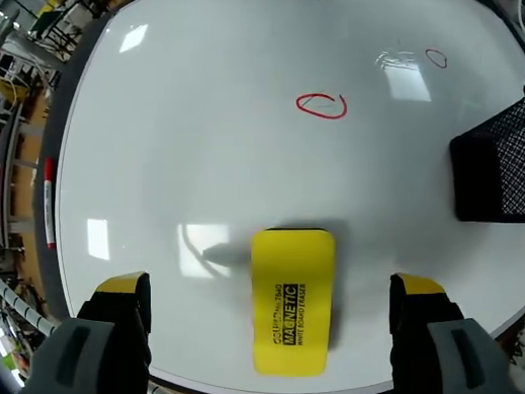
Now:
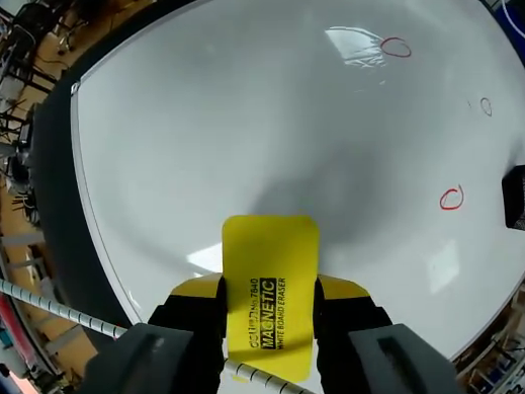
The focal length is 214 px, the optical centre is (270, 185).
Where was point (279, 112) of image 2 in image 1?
[190, 26]
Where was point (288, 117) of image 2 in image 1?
[193, 29]
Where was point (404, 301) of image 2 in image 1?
[212, 199]
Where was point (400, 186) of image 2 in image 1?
[246, 72]
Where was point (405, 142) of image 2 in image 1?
[271, 44]
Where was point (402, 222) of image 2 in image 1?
[234, 101]
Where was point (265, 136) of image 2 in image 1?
[175, 38]
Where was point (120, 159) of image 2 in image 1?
[112, 50]
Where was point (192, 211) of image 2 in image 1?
[122, 75]
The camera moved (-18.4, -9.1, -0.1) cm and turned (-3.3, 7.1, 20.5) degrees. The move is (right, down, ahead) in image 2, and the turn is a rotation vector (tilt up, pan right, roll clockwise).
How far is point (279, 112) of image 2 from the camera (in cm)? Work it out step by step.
Same point in image 1: (190, 26)
Lens distortion: too large to triangulate
Depth ≈ 16.3 cm
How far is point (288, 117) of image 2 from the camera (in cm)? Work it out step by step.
Same point in image 1: (193, 29)
Lens distortion: too large to triangulate
Depth ≈ 16.2 cm
